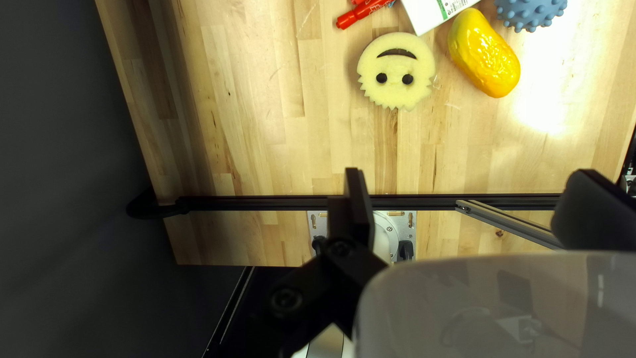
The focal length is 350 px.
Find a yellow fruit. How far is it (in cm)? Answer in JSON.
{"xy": [485, 55], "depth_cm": 43.6}
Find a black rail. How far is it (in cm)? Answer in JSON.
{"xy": [258, 203], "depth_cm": 61.5}
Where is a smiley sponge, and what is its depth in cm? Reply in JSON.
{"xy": [397, 70], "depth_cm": 47.0}
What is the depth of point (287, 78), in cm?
52.8
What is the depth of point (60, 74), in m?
0.50
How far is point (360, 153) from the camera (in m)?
0.56
